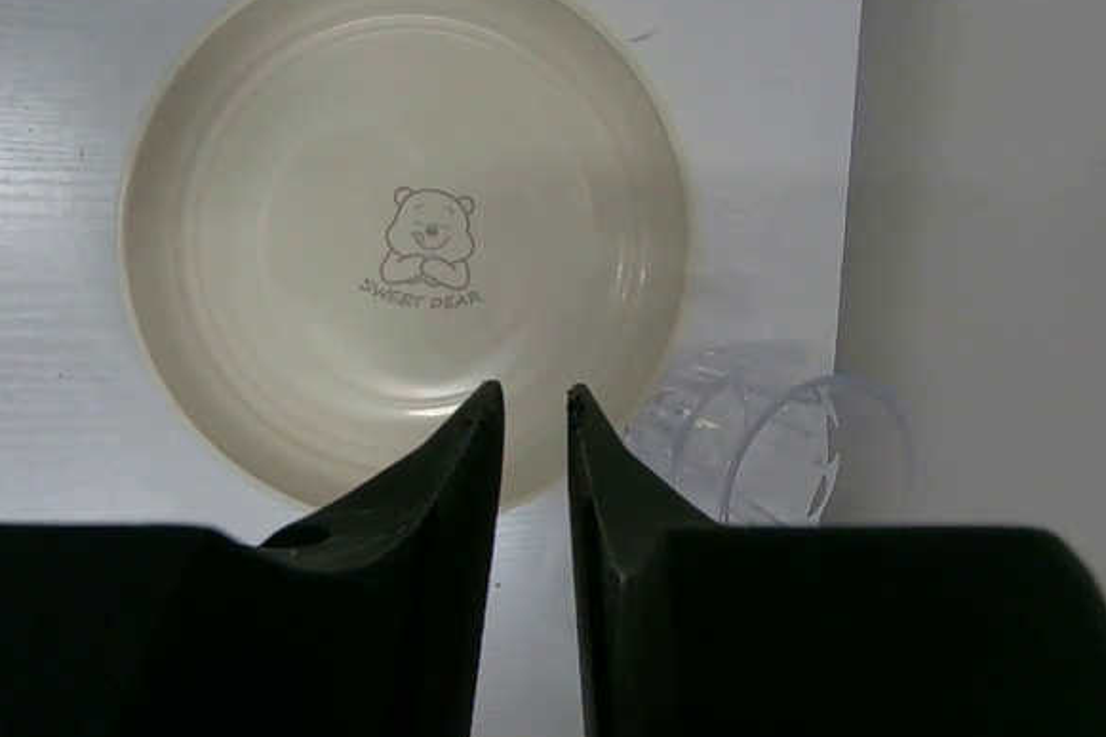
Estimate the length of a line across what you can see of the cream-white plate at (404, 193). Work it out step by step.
Physical span ~ 21.0 cm
Opposite edges: (120, 231), (687, 226)
Span in the image = sqrt((687 - 120)**2 + (231 - 226)**2) = 567 px
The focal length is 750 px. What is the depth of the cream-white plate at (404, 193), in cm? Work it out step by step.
Distance from the camera = focal length * physical span / span in the image = 750 * 21.0 / 567 = 27.8 cm
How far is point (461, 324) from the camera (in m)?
0.286
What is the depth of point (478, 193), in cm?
28.1
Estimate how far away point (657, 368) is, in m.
0.297
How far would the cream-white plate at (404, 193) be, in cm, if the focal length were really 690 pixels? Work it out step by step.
Distance from the camera = focal length * physical span / span in the image = 690 * 21.0 / 567 = 25.6 cm
